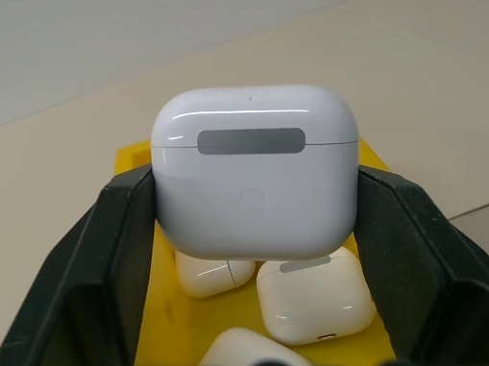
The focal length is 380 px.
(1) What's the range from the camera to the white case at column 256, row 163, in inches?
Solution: Roughly 3.4 in from the viewpoint.
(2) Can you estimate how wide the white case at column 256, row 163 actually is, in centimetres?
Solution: Approximately 4.7 cm.
